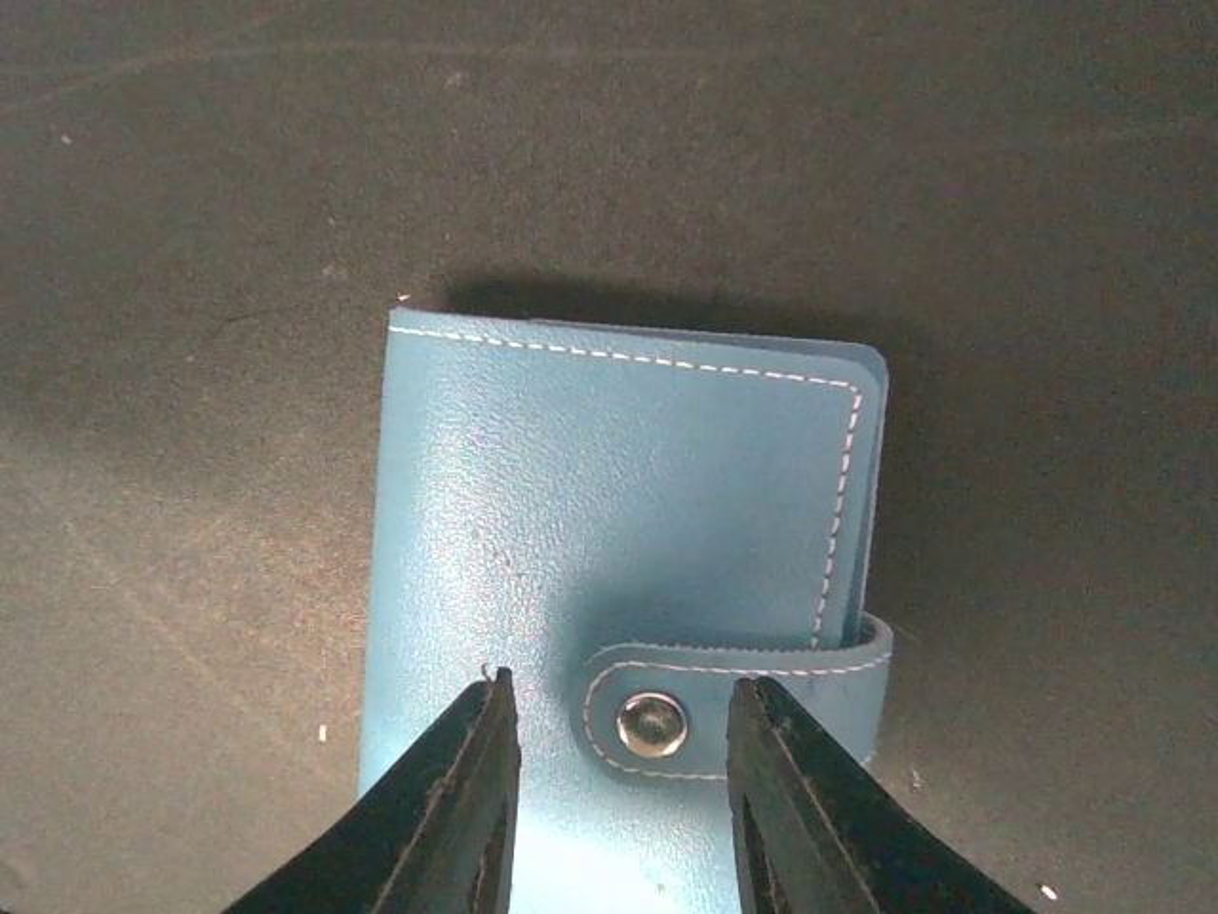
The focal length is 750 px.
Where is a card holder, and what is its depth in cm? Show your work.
Pixel: (623, 513)
Edges: (372, 604), (891, 640)
Size in the image = √((891 − 372)² + (640 − 604)²) = 520 px
Actual size ≈ 7.8 cm
Distance = focal length × actual size ÷ size in the image = 750 × 7.8 ÷ 520 = 11.2 cm
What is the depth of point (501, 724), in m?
0.089
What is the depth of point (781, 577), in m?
0.104
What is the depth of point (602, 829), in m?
0.112
